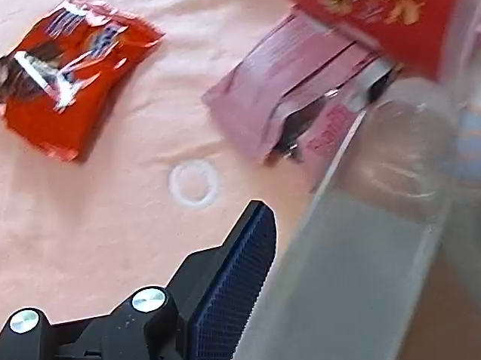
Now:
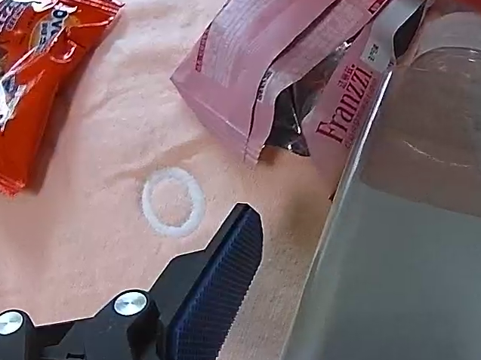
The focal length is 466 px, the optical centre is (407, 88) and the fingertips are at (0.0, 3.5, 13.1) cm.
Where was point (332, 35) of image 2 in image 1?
[326, 82]
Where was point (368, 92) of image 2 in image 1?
[345, 125]
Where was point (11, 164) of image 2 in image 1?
[65, 139]
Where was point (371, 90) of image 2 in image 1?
[347, 123]
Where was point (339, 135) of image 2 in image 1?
[322, 151]
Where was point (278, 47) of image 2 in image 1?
[287, 87]
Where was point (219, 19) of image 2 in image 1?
[246, 61]
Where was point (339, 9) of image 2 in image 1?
[332, 65]
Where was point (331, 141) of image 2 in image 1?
[316, 155]
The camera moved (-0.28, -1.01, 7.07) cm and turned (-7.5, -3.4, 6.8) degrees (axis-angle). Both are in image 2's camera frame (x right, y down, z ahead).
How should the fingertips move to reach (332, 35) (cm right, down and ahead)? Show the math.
Same point in image 1: (326, 82)
Lens distortion: small
With the camera's turn undone = (326, 82) rotated by (7.5, 3.4, -6.8) degrees = (350, 29)
Shift in x = 350 - 332 = 18 px
Pixels from centre = 350 - 407 = -57 px
Depth = (focal length * move right - pixels from centre * move ahead) / shift = (466 * (-0.28) - (-57) * 7.07) / 18 = (-130.48 - (-402.99)) / 18 = 272.51 / 18 = 15.1 cm
Right of the camera = (x - centre x) * depth / focal length = (332 - 407) * 15.1 / 466 = -2.4 cm
Down from the camera = (y - centre y) * depth / focal length = (35 - 88) * 15.1 / 466 = -1.7 cm
Offset = (right, down, depth) - fingertips = (-2.4, -1.7, 15.1) - (0.0, 3.5, 13.1) = (-2.4, -5.2, 2.0) cm
If I closed now, would that point be between the fingertips? no
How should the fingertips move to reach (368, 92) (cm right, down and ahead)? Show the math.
Same point in image 1: (345, 125)
Lens distortion: small
With the camera's turn undone = (345, 125) rotated by (7.5, 3.4, -6.8) degrees = (374, 69)
Shift in y = 69 - 92 = -23 px
Pixels from centre = 69 - 88 = -19 px
Depth = (focal length * move down - pixels from centre * move ahead) / shift = (466 * (-1.01) - (-19) * 7.07) / (-23) = (-470.66 - (-134.33)) / (-23) = -336.33 / (-23) = 14.6 cm
Right of the camera = (x - centre x) * depth / focal length = (368 - 407) * 14.6 / 466 = -1.2 cm
Down from the camera = (y - centre y) * depth / focal length = (92 - 88) * 14.6 / 466 = 0.1 cm
Offset = (right, down, depth) - fingertips = (-1.2, 0.1, 14.6) - (0.0, 3.5, 13.1) = (-1.2, -3.4, 1.5) cm
If I closed now, would that point be between the fingertips? no
